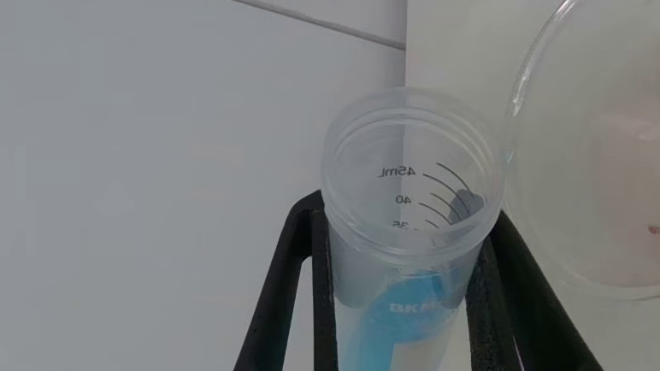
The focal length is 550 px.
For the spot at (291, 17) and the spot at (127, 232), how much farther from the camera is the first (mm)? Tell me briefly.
Roughly 87 mm farther from the camera.
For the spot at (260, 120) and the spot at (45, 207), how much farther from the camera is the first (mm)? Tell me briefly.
Roughly 67 mm farther from the camera.
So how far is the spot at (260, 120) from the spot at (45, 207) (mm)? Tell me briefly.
Approximately 147 mm.
